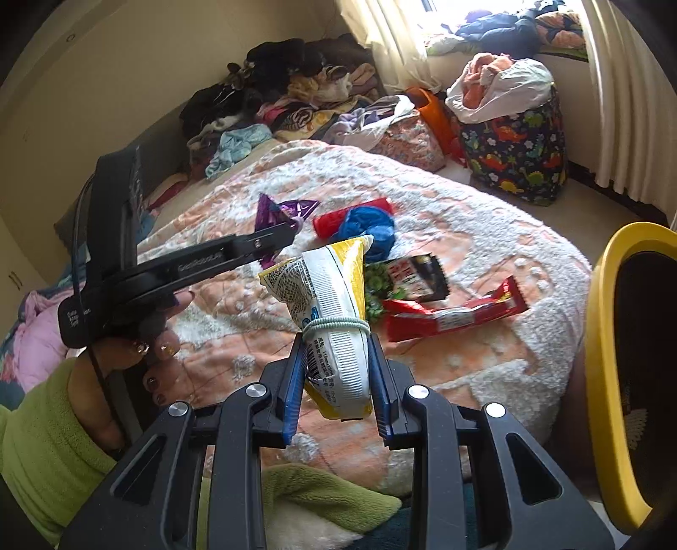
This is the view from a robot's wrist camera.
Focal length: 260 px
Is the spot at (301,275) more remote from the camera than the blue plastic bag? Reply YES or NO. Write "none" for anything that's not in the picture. NO
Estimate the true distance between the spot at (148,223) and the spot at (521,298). 147.9cm
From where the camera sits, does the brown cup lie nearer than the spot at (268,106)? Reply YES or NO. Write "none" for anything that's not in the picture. none
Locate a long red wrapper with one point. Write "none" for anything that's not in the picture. (457,315)
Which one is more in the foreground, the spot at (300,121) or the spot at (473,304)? The spot at (473,304)
